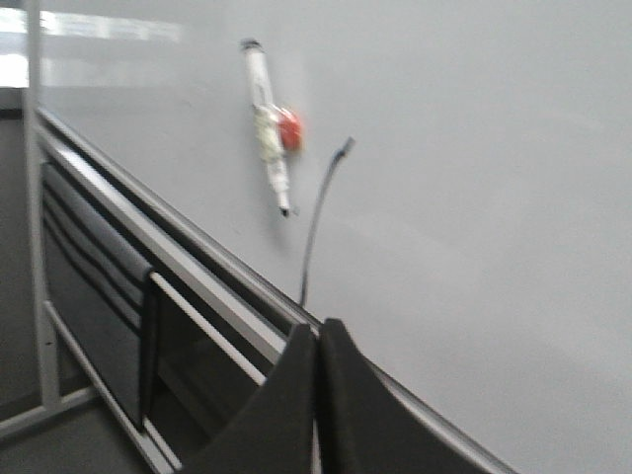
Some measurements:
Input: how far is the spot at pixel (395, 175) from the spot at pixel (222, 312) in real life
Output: 10 inches
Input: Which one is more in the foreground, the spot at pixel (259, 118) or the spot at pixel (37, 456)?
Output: The spot at pixel (259, 118)
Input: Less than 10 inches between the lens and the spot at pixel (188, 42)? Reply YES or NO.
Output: NO
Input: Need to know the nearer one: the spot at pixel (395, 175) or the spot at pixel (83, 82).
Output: The spot at pixel (395, 175)
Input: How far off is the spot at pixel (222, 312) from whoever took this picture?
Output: 19 inches
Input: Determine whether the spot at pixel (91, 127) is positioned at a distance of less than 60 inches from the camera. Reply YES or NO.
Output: YES
